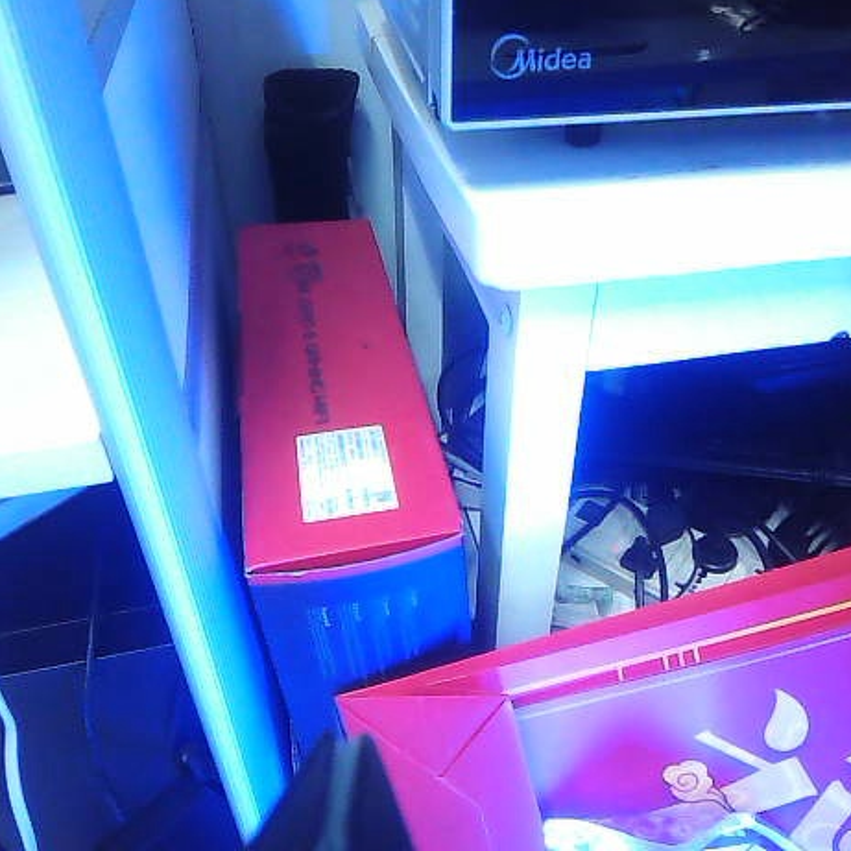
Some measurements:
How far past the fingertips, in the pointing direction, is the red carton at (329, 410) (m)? 0.355
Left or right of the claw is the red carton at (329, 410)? left
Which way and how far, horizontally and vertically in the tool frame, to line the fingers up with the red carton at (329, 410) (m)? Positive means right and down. [-0.051, 0.154]
